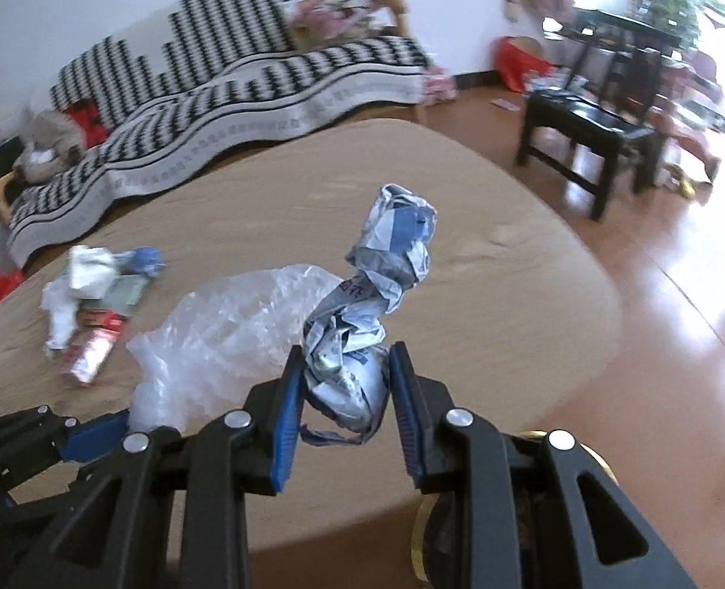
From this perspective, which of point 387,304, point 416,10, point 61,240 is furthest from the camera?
point 416,10

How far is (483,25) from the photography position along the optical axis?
1463 mm

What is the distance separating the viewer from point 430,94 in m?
1.551

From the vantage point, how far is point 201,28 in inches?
38.30

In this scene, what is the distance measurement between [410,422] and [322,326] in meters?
0.044

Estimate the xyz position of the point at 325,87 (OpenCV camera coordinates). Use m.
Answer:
(-0.103, -0.597, 0.853)

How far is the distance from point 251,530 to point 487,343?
0.203m

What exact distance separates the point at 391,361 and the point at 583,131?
43.08 inches

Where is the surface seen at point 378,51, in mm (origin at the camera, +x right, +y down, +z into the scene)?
(59, -743, 851)

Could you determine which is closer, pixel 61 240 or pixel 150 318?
pixel 150 318

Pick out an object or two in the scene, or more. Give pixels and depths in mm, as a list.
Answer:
- crumpled blue-and-white wrapper (381, 286): 110 mm
- desk (486, 263): 276 mm

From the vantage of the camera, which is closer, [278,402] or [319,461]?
[278,402]

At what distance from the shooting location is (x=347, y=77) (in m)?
0.855

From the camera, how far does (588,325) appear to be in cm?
21.8

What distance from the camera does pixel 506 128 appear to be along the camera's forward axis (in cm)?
133.4

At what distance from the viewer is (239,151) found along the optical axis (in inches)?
35.41

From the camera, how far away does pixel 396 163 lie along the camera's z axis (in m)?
0.407

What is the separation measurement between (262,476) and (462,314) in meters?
0.212
